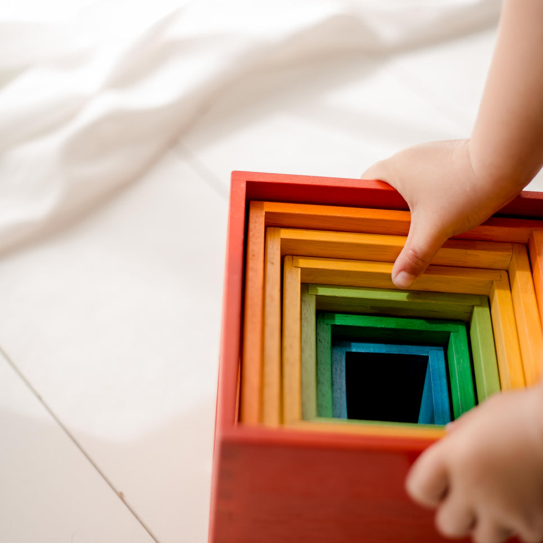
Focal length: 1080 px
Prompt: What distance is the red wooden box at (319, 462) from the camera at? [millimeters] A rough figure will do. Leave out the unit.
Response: 476

